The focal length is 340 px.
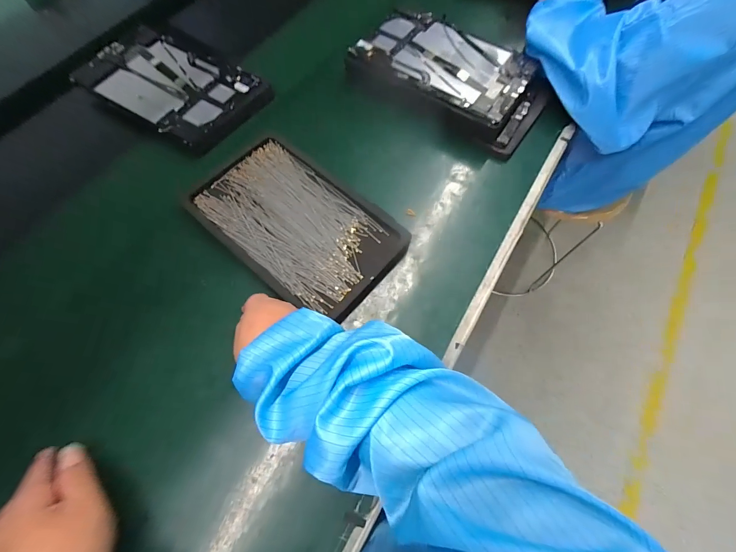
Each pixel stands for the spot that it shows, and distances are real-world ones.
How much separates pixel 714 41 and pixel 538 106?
192mm

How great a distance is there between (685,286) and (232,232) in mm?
1463

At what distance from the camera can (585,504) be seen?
6.06 inches

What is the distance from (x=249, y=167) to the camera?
16.97 inches

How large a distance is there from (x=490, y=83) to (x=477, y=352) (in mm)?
828

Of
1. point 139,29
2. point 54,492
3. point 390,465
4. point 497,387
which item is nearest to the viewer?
point 390,465

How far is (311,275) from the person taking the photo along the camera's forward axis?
1.239ft

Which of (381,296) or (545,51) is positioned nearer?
(545,51)

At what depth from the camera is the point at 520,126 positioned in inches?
18.72

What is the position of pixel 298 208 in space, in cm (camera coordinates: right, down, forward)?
(-8.3, -8.0, 40.4)

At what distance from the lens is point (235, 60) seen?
0.517m

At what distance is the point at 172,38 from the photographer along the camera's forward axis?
530mm

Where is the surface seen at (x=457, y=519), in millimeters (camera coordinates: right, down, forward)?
(44, 119, 165)

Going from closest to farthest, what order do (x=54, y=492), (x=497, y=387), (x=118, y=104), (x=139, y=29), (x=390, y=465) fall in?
(x=390, y=465) → (x=54, y=492) → (x=118, y=104) → (x=139, y=29) → (x=497, y=387)

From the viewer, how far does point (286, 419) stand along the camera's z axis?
226 mm

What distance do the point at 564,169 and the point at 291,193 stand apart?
0.555 meters

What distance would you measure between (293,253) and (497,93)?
1.134 feet

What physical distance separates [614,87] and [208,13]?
0.650m

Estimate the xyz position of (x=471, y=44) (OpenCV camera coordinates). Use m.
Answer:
(0.151, -0.336, 0.491)

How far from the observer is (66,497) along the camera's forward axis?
26.8 cm

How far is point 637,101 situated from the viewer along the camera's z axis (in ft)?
1.488

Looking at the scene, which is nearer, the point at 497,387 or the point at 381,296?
the point at 381,296

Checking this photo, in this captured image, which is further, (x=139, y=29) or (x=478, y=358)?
(x=478, y=358)
